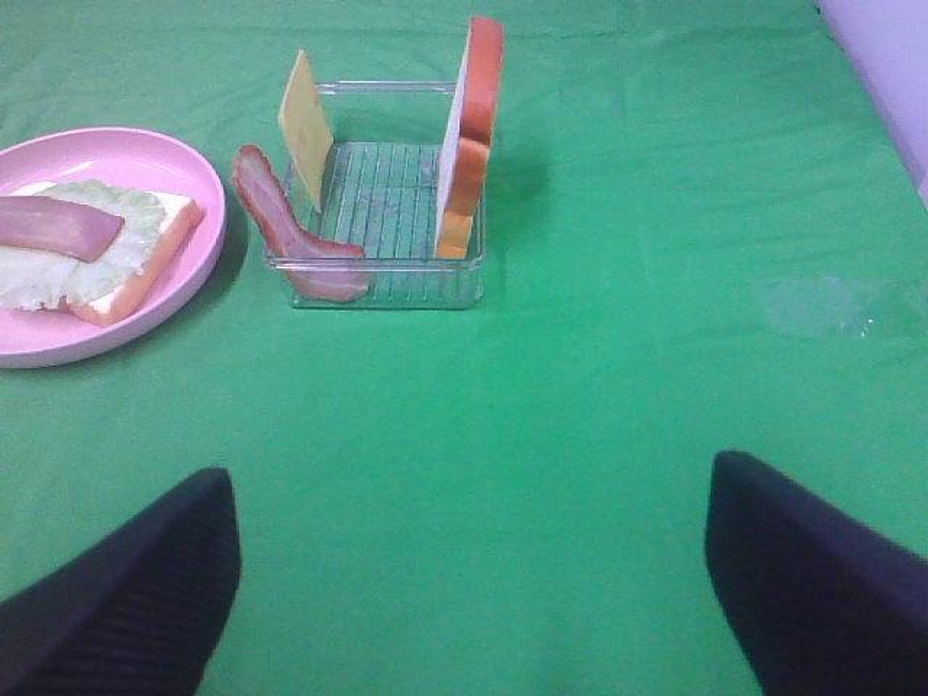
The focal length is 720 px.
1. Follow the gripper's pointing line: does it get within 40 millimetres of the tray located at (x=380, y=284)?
No.
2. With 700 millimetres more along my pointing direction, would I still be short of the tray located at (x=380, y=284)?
No.
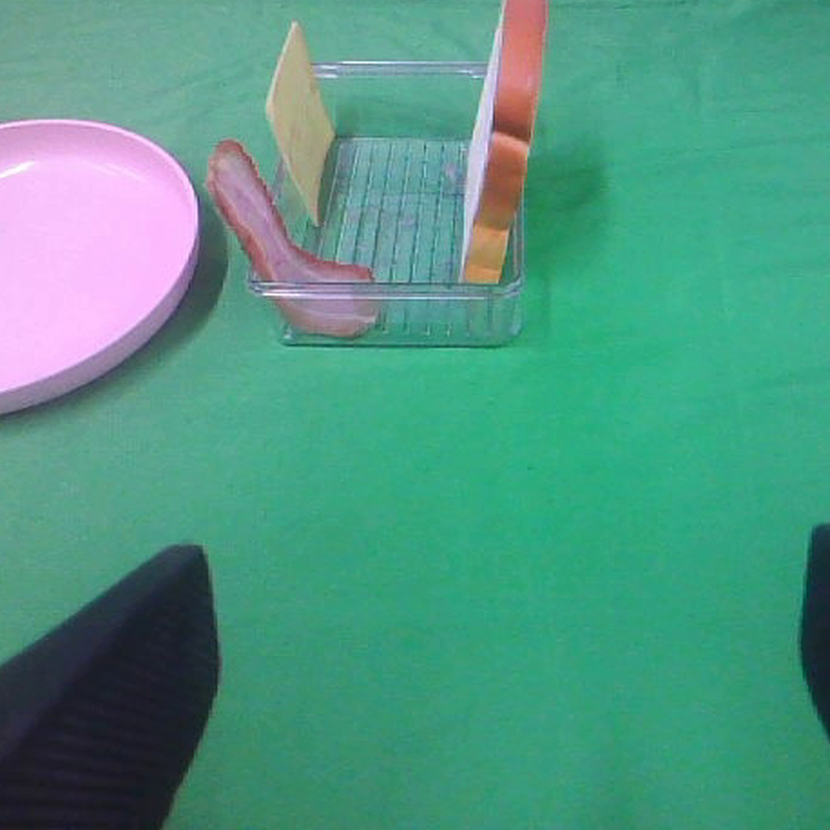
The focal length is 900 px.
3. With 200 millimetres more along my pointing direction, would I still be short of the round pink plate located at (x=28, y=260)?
Yes.
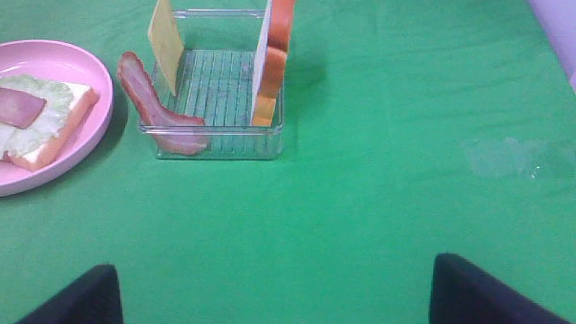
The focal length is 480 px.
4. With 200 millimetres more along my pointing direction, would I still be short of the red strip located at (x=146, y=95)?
Yes.
